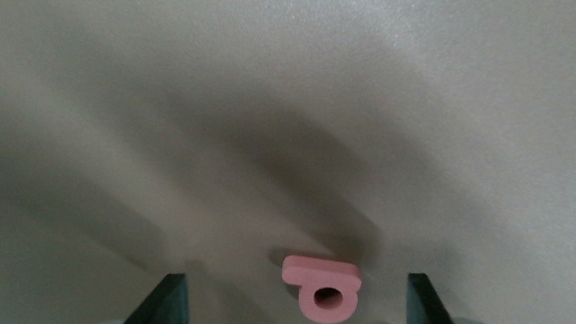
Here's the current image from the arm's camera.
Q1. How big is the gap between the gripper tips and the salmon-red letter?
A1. Around 0.013 meters to the salmon-red letter.

